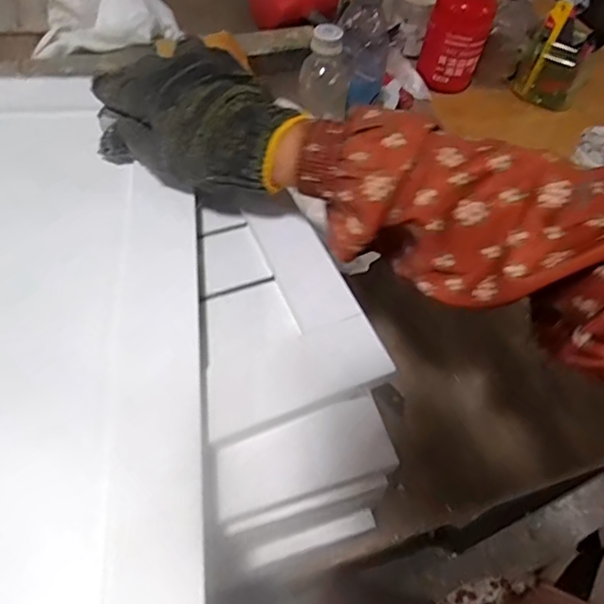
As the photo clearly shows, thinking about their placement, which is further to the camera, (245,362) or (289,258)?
(289,258)

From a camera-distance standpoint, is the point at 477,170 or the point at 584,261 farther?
the point at 477,170

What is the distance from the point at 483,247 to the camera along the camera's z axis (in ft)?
0.954

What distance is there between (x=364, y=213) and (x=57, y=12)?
2.207ft

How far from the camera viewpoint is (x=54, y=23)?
2.376 ft

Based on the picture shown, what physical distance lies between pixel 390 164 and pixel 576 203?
0.314ft

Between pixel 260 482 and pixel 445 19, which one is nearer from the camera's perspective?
pixel 260 482

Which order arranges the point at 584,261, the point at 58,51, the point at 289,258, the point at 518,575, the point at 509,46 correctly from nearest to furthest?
the point at 584,261 < the point at 289,258 < the point at 58,51 < the point at 509,46 < the point at 518,575

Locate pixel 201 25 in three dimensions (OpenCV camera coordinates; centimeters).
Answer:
(-16.5, -45.3, 82.5)

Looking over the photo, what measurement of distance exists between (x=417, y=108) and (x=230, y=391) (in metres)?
0.589

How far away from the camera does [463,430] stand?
18.50 inches

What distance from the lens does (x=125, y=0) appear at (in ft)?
2.292

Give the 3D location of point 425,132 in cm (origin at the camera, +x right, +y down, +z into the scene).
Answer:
(6.9, -9.5, 28.8)

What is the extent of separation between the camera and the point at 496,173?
0.904 feet

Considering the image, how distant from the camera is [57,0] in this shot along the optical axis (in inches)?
27.28

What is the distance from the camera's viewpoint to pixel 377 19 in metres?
0.543

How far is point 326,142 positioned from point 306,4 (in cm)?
61.8

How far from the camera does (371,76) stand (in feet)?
1.945

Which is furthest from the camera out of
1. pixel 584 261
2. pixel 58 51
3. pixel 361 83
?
pixel 58 51

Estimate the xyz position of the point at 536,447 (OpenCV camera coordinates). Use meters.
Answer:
(0.198, 0.122, 0.460)

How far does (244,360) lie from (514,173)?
0.584ft

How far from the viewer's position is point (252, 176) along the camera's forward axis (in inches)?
11.97

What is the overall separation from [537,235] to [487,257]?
3.0 centimetres
